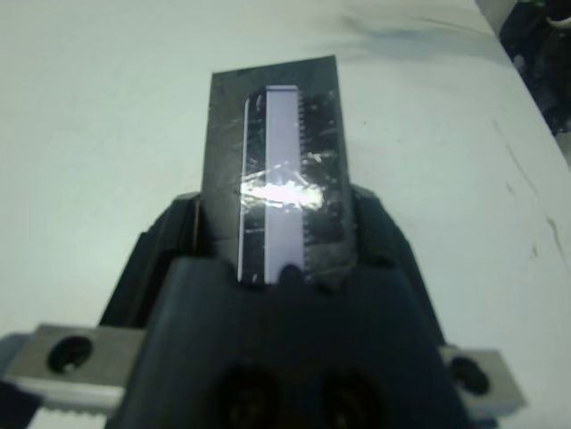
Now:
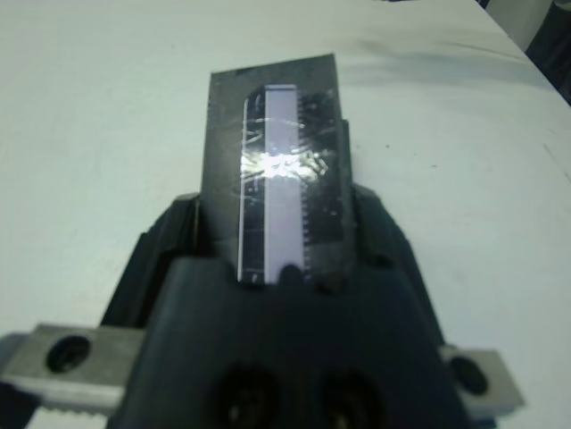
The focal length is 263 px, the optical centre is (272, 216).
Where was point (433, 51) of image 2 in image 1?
[407, 28]
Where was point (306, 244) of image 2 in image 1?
moved
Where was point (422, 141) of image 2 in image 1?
[389, 115]
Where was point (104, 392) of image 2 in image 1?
on the gripper
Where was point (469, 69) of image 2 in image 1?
[437, 46]
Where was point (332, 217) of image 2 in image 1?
moved
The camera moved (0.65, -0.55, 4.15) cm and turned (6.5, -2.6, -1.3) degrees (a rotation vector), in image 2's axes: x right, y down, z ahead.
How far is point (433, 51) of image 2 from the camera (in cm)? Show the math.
In image 1: (407, 28)
Lens distortion: small
With the camera's turn undone = (407, 28) rotated by (-6.5, 2.6, 1.3) degrees = (416, 69)
Disparity in y = 69 − 51 = 18 px
Pixels from centre = 69 − 216 = -147 px
Depth = (focal length × move down − pixels from centre × move ahead) / disparity = (263 × (-0.55) − (-147) × 4.15) / 18 = (-144.65 − (-610.05)) / 18 = 465.4 / 18 = 25.9 cm
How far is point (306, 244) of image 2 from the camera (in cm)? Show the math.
In image 1: it moved, so can't triangulate
Depth by eye ≈ 8.6 cm
